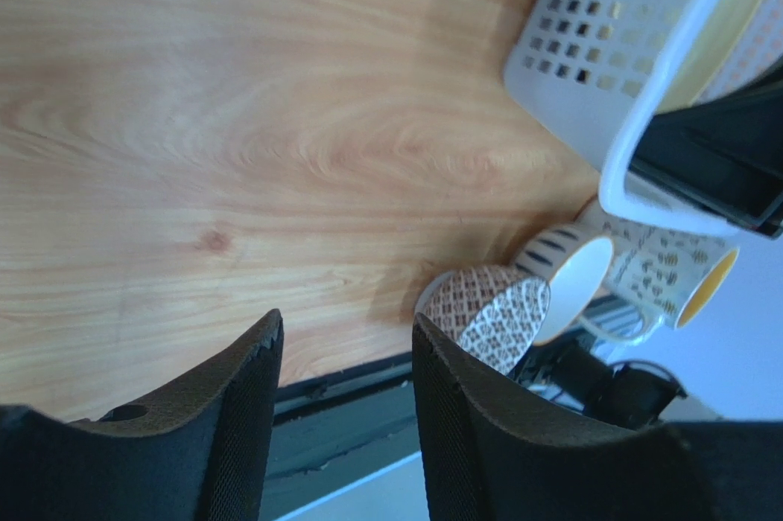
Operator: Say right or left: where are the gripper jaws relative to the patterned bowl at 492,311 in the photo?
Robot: left
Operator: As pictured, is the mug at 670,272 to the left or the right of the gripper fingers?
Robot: right
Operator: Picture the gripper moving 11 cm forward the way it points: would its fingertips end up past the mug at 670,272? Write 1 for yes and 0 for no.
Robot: 0
